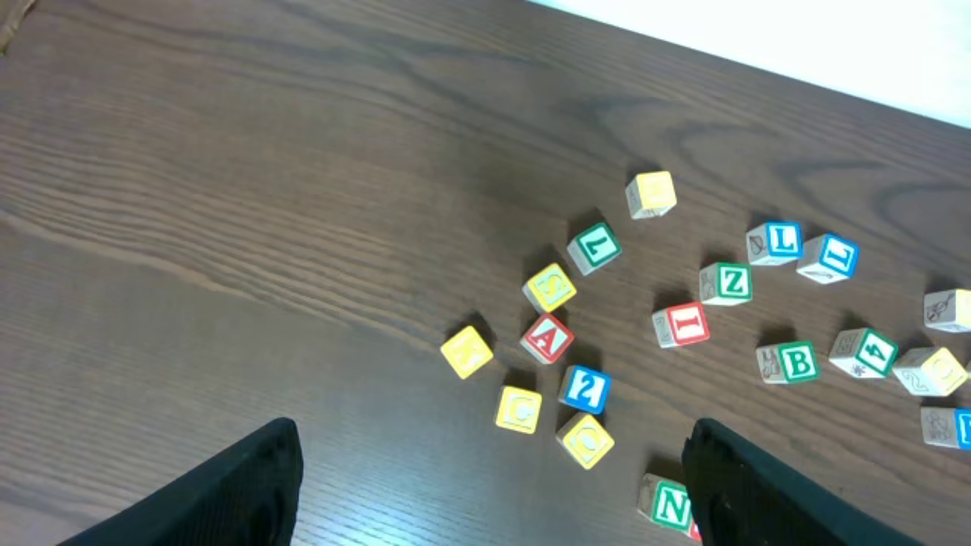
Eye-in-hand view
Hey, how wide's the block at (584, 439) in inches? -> That'd be about 1.4 inches.
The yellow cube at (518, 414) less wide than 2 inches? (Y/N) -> Y
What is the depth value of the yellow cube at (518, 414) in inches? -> Estimated at 14.6 inches.
